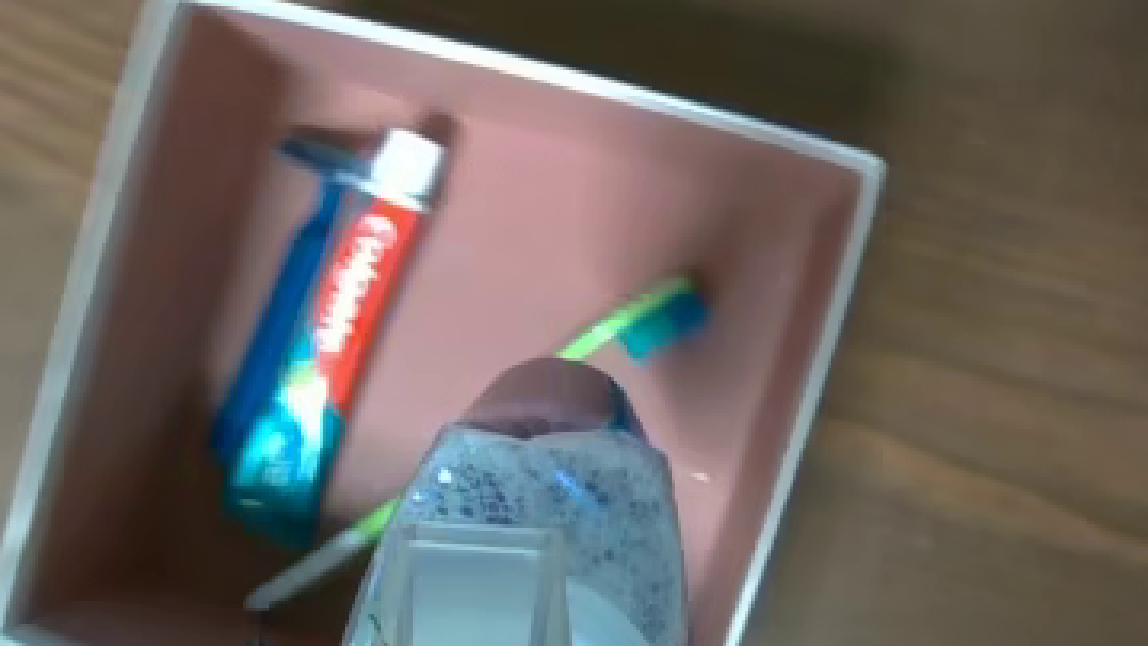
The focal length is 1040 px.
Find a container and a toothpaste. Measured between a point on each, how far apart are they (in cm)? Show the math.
Container: at (625, 187), depth ≈ 34.0 cm
Toothpaste: at (298, 423), depth ≈ 34.8 cm
Difference in the image plane ≈ 13.3 cm
Depth difference = 34.8 − 34.0 = 0.8 cm
Straight-line distance = √(difference in the image plane² + depth difference²) = √(13.3² + 0.8²) = 13.3 cm
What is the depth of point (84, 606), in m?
0.323
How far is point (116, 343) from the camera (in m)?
0.299
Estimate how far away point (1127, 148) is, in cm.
31.4
